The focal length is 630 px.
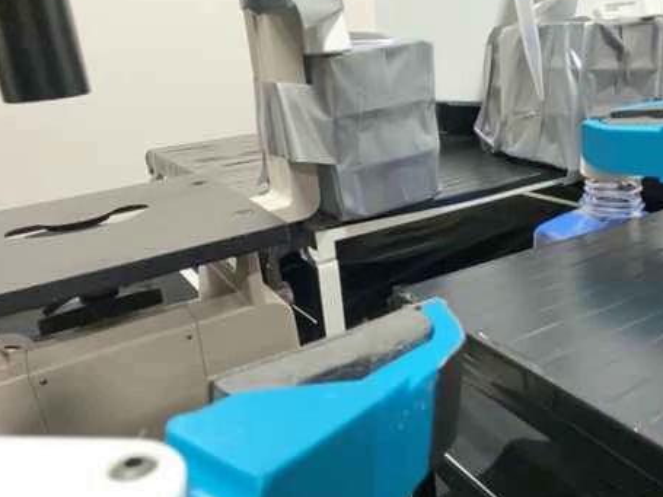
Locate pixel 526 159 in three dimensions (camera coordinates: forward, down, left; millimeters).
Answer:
(538, -77, -168)

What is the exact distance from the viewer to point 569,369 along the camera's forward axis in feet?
0.746

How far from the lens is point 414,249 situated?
842 millimetres

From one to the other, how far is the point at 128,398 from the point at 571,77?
14.85 inches

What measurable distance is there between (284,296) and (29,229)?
163 millimetres

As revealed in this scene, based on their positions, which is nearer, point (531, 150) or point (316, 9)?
point (316, 9)

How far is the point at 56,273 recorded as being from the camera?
319mm

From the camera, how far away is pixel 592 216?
0.397m

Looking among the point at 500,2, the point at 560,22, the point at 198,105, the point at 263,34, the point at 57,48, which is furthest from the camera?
the point at 198,105

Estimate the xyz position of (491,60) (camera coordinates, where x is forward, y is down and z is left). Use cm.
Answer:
(57.2, -17.2, -14.6)

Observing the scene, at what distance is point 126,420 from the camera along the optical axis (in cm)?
37.5

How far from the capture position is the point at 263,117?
1.380ft

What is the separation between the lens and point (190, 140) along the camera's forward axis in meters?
1.029

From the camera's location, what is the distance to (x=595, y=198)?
396 mm

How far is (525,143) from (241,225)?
285mm

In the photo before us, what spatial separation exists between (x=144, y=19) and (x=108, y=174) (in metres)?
0.237

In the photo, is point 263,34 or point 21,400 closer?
point 21,400

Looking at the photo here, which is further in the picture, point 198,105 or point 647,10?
point 198,105

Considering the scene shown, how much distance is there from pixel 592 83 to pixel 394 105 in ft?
0.547

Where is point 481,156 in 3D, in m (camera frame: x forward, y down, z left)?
(0.583, -0.086, -0.139)

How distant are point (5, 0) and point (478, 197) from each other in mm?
324

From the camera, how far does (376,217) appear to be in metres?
0.436

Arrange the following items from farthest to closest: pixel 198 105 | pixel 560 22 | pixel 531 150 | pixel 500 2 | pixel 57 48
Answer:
pixel 198 105 > pixel 500 2 > pixel 531 150 > pixel 560 22 > pixel 57 48
